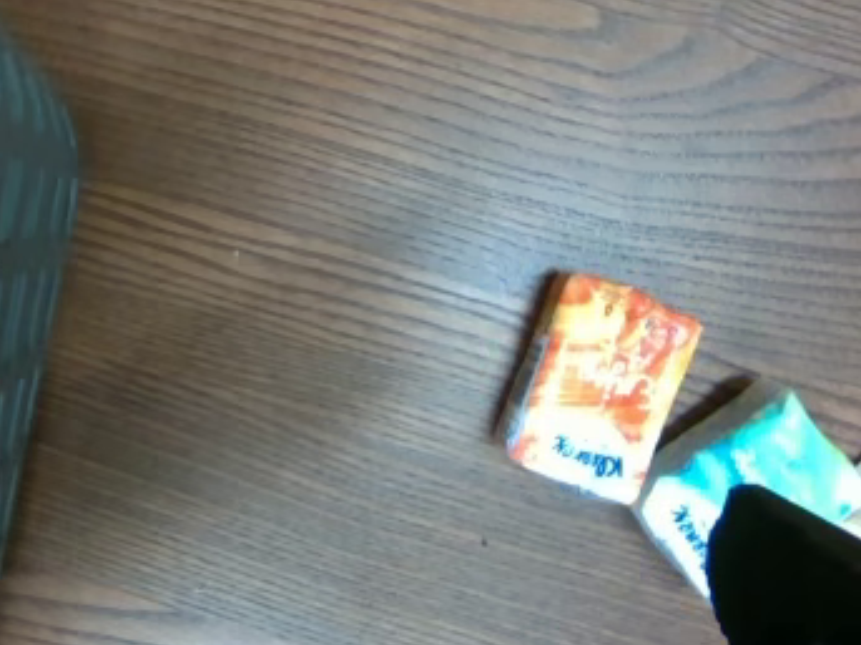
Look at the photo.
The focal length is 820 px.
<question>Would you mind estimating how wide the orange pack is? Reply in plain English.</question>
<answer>Looks like 0.054 m.</answer>
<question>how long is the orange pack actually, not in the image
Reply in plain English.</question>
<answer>Approximately 0.077 m.</answer>
